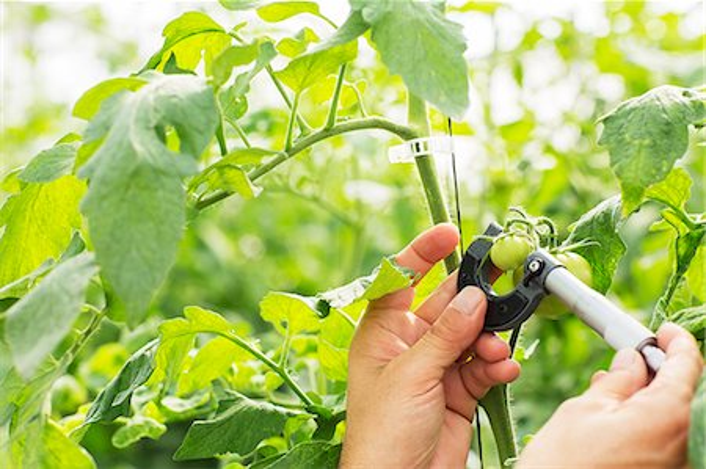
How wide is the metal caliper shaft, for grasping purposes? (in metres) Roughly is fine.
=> 0.02
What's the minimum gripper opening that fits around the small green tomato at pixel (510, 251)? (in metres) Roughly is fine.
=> 0.03
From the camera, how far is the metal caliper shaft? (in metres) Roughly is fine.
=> 1.17
